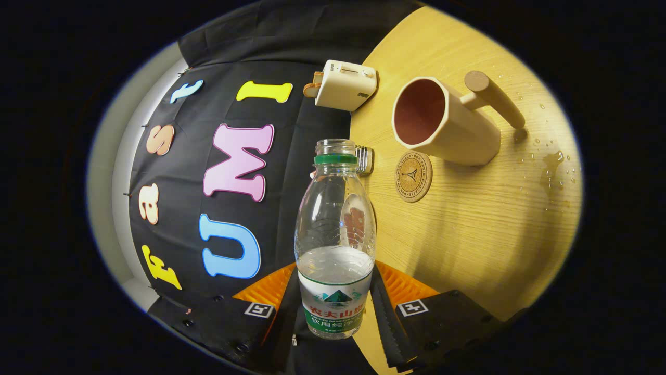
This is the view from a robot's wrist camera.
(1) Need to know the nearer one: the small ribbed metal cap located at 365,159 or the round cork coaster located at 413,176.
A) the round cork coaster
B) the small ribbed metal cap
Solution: A)
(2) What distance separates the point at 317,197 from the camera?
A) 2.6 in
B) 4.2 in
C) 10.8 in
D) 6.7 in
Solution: B)
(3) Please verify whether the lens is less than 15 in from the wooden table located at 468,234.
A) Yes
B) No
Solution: A)
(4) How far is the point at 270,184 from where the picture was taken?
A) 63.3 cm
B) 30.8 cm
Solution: A)
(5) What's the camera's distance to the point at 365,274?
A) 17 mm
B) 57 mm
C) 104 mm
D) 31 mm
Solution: C)
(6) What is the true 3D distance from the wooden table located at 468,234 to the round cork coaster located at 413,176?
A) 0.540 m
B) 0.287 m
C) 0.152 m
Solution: C)
